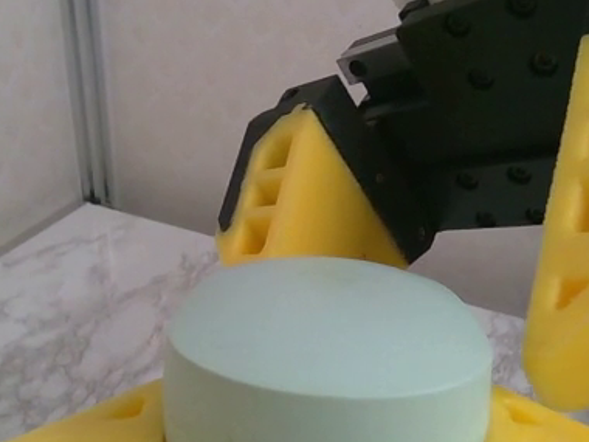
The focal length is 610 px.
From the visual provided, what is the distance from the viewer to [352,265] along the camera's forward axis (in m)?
0.086

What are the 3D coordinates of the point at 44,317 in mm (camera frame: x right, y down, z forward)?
(-259, 100, 632)

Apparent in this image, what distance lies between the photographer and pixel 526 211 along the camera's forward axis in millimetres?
168

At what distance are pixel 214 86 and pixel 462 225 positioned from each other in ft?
2.113

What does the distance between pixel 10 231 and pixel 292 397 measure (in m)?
0.804

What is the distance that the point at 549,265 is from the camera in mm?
91

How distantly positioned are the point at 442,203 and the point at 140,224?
0.680 metres

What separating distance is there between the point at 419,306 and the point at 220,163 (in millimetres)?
767

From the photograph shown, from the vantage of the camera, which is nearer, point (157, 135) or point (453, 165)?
point (453, 165)

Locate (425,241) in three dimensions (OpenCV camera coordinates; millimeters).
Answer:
(41, 6, 185)

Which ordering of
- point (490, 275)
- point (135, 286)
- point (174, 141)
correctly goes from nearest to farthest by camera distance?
point (135, 286) → point (490, 275) → point (174, 141)

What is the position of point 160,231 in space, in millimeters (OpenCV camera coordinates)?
(-175, 14, 800)

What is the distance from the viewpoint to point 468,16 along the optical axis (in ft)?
0.454

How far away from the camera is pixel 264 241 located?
5.90 inches

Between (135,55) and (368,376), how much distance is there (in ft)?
2.667

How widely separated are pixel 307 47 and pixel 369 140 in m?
0.577

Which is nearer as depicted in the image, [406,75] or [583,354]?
[583,354]

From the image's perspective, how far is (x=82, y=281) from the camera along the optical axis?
690mm

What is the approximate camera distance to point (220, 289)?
7.8cm

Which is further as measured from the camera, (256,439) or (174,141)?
(174,141)

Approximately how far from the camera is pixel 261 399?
5.8 centimetres

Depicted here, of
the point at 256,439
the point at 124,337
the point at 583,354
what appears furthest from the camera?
the point at 124,337

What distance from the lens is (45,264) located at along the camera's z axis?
71.6 centimetres
